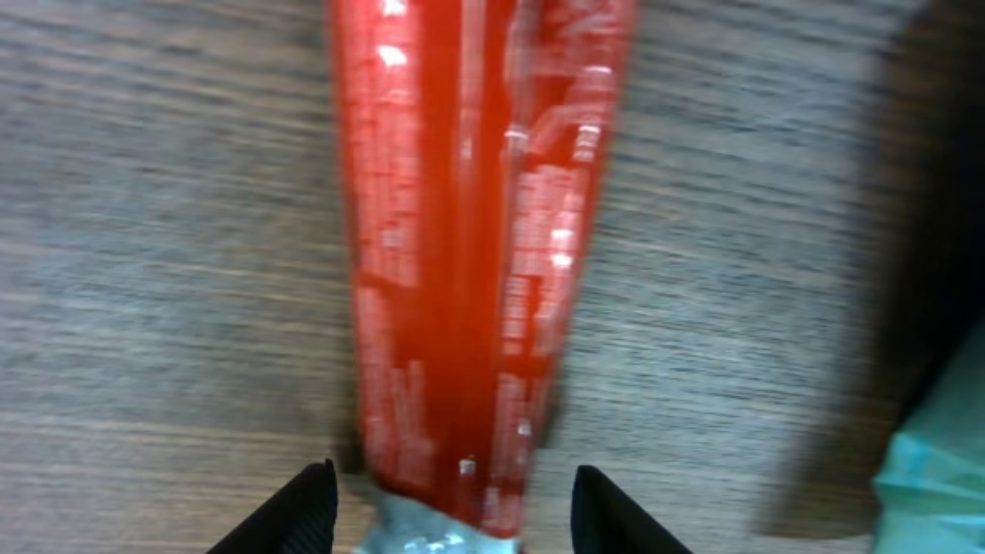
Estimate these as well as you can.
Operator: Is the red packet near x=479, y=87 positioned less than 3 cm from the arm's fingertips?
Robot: No
